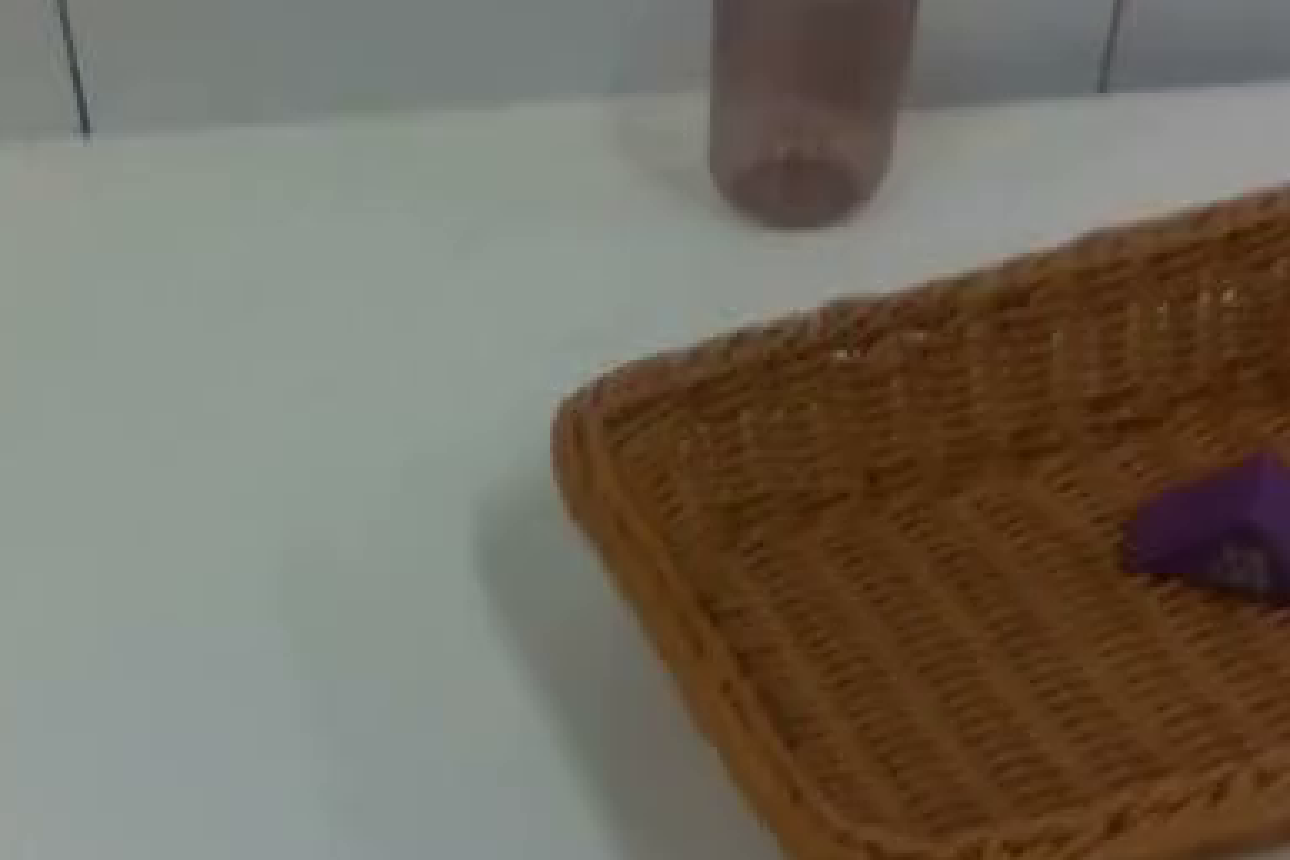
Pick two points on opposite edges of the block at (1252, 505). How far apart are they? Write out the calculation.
Physical size ≈ 4.0 cm
Edges: (1231, 593), (1265, 454)
Size in pixels = sqrt((1265 - 1231)^2 + (593 - 454)^2) = 143 px
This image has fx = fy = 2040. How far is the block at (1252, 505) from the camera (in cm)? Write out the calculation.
Distance from the camera = focal length * physical size / size in pixels = 2040 * 4.0 / 143 = 57.1 cm
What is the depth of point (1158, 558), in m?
0.589
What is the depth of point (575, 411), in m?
0.585
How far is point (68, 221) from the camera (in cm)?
78.4
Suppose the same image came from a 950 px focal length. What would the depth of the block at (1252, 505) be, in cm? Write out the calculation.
Distance from the camera = focal length * physical size / size in pixels = 950 * 4.0 / 143 = 26.6 cm
